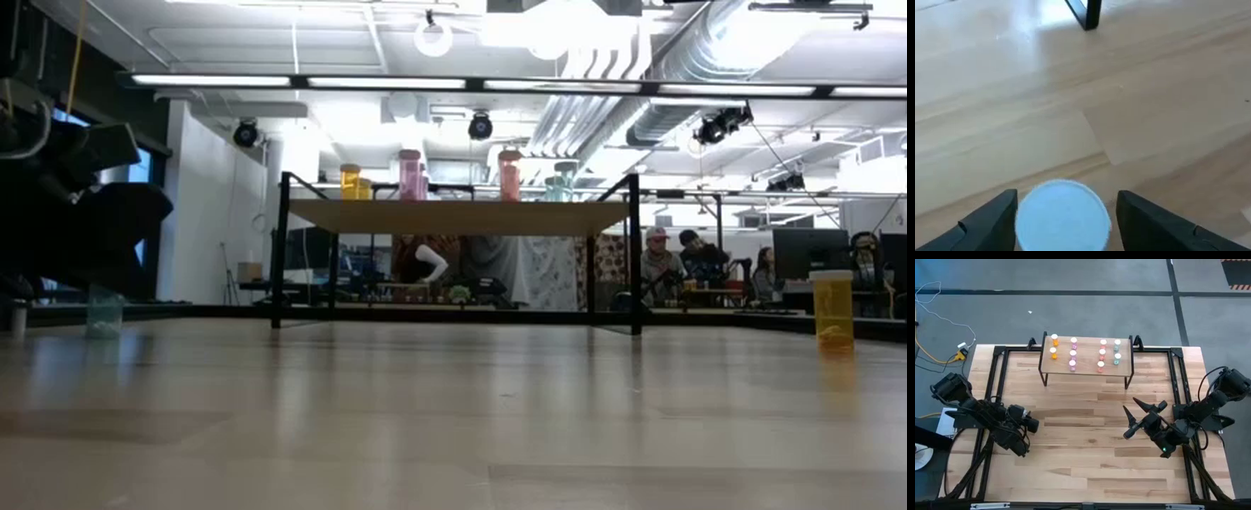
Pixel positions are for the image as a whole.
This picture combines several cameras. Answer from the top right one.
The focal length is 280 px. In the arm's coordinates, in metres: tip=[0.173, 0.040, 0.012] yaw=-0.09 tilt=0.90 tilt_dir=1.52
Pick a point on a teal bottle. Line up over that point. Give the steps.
Teal bottle: at (1062, 229)
Going straight down, the gripper lands at: (1071, 225)
Offset right in the image ≈ -0.004 m
Offset up in the image ≈ -0.019 m
Image right, in the arm's axes = (cos(yaw), sin(yaw)) = (cos(-0.09), sin(-0.09)) = (0.996, -0.090)
Image up, in the arm's axes = (-sin(yaw), cos(yaw)) = (0.090, 0.996)
Move = offset right * image right + offset up * image up = -0.004 * (0.996, -0.090) + (-0.019) * (0.090, 0.996) = (-0.006, -0.019) m
New position = tip + move = (0.173, 0.040) + (-0.006, -0.019) = (0.167, 0.021) m
Length of the move = sqrt((-0.006)^2 + (-0.019)^2) = 0.01992 m
Lined up to begin with (within 0.02 m)? 0.01992 < 0.02, so yes
